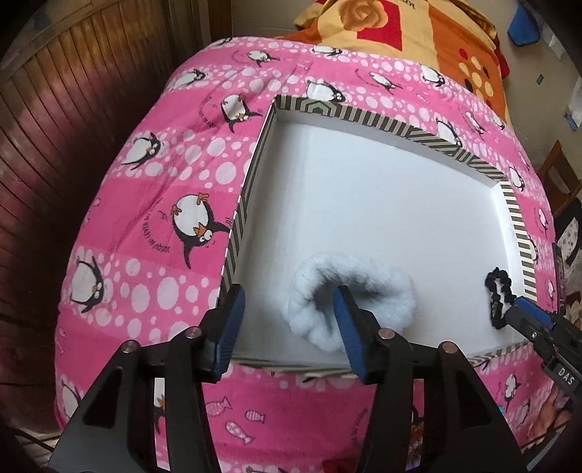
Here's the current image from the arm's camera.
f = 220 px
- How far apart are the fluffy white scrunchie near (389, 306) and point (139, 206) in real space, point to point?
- 20.5 cm
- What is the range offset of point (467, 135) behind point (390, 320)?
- 13.7 cm
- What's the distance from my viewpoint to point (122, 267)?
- 14.5 cm
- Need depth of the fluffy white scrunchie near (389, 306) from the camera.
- 11.4 cm
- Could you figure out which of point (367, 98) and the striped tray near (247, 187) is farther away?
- Point (367, 98)
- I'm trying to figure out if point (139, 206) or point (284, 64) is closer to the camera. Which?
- Point (139, 206)
